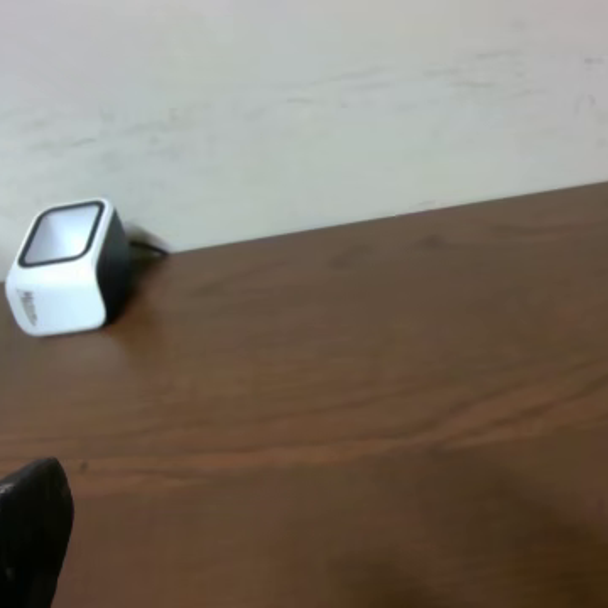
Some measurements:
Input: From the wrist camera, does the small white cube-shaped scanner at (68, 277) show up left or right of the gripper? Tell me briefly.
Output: Confirmed: left.
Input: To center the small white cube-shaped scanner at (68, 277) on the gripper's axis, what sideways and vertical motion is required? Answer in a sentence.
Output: Shift 235 mm left and 106 mm down.
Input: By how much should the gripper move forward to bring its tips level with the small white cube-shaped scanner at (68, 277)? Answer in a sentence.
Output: I'd say 365 mm.
